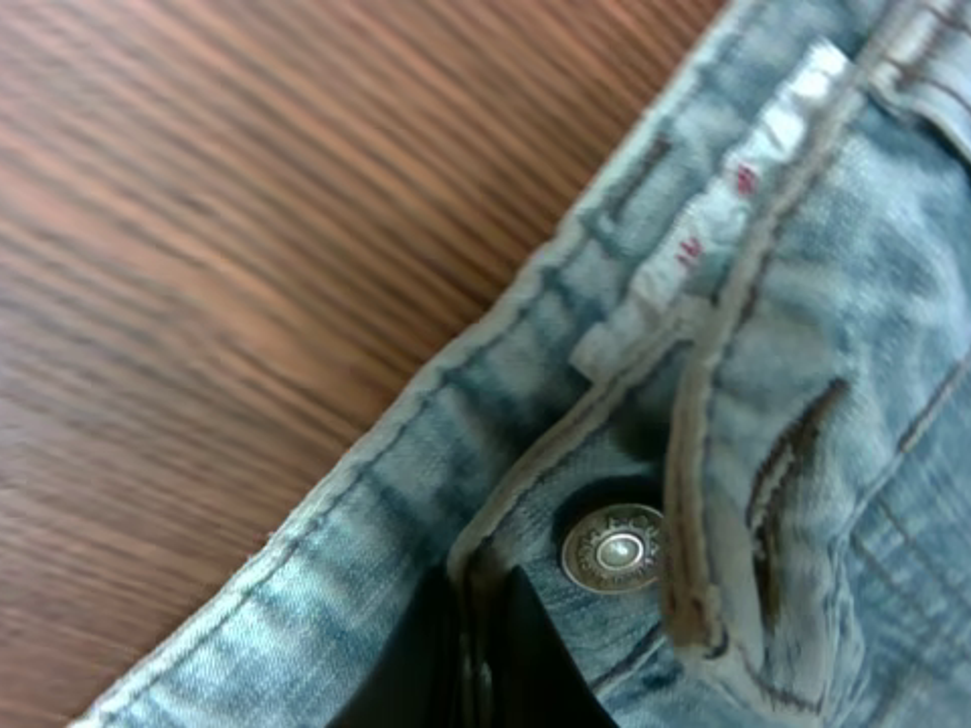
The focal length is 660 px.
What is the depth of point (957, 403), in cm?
11.1
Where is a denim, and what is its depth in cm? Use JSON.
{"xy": [858, 407], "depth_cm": 10.5}
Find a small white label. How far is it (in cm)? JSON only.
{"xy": [707, 231], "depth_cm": 9.3}
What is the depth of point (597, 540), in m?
0.100
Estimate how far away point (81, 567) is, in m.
0.088
